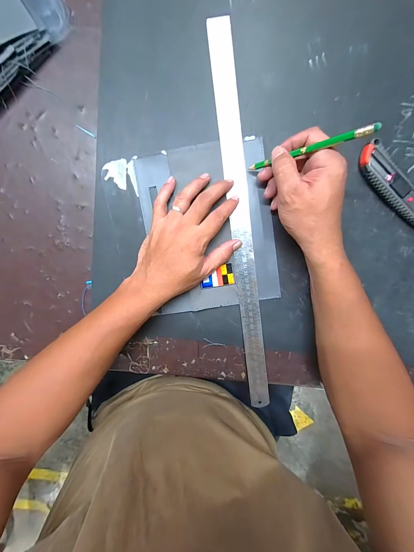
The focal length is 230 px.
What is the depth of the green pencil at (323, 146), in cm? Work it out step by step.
Opposite edges: (248, 168), (381, 126)
Real span parallel to the image plane ≈ 15.1 cm
Span in the image = √((381 - 248)² + (168 - 126)²) = 139 px
Depth = focal length × real span / span in the image = 230 × 15.1 / 139 = 25.0 cm
